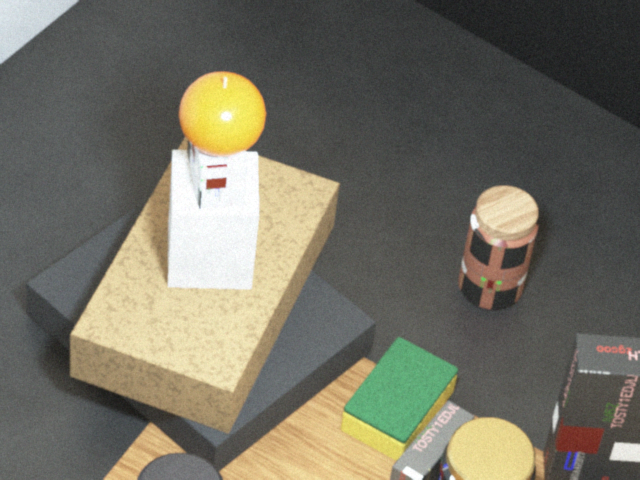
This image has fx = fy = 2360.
Operator: How far is the sponge at pixel (398, 398) located from the box at pixel (201, 328)? No need to be exact.
Robot: 19 cm
Operator: How far from the camera would you say the box at pixel (201, 328) is? No need to be exact.
Robot: 203 cm
Operator: Looking at this photo, what's the depth of the sponge at pixel (398, 398)? No need to be exact.
Robot: 209 cm
